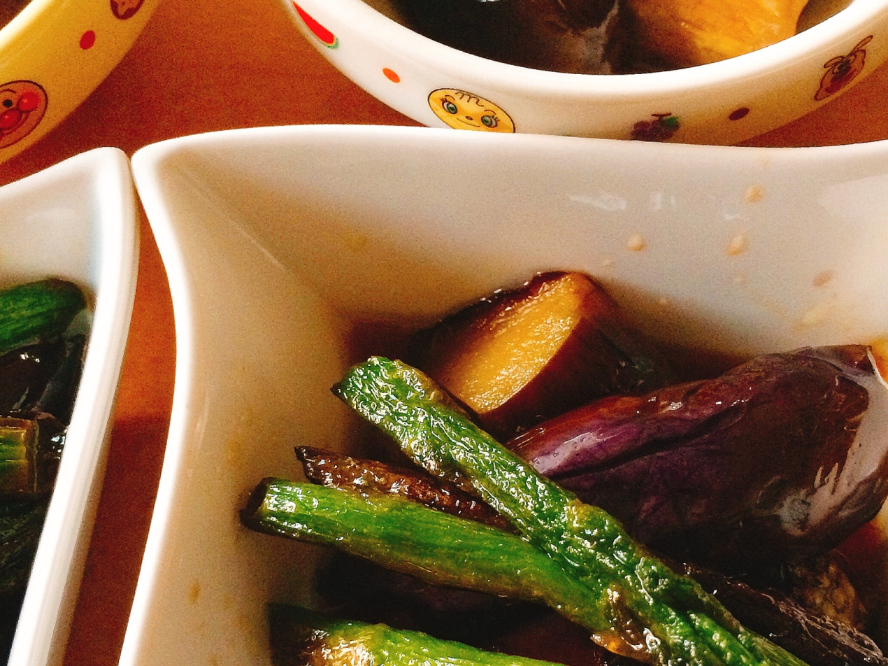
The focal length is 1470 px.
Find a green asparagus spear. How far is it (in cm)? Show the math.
Location: (420, 543)
Edge pixels: (252, 492), (593, 596)
Apparent size = sqrt((593 - 252)^2 + (596 - 492)^2) = 357 px
Physical size: about 4.2 cm
Depth = focal length * physical size / apparent size = 1470 * 4.2 / 357 = 17.3 cm
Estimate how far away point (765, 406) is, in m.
0.175
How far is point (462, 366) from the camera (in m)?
0.201
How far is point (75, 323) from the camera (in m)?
0.210
